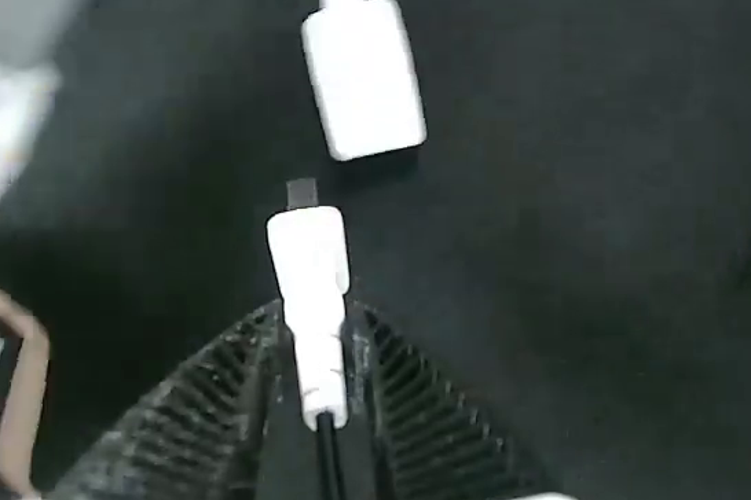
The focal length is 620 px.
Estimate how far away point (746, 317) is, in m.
0.237
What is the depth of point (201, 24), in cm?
22.8
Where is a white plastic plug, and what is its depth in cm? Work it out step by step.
Pixel: (355, 40)
Edge pixels: (312, 79), (411, 58)
Apparent span = sqrt((411 - 312)^2 + (79 - 58)^2) = 101 px
Physical span ≈ 3.5 cm
Distance from the camera = focal length * physical span / apparent span = 620 * 3.5 / 101 = 21.5 cm
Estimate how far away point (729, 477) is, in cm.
24.5
